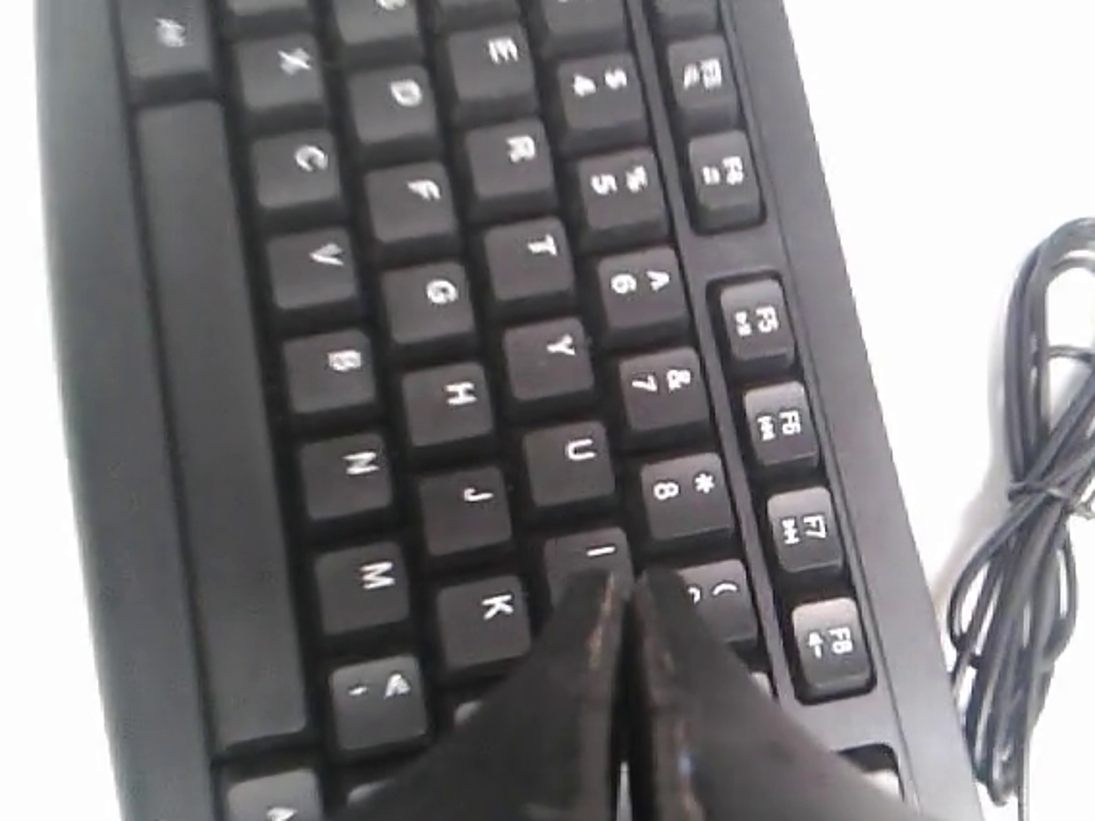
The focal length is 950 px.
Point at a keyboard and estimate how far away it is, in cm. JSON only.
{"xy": [452, 299], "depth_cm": 17.1}
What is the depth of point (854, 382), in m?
0.172
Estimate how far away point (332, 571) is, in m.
0.162
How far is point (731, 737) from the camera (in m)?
0.076
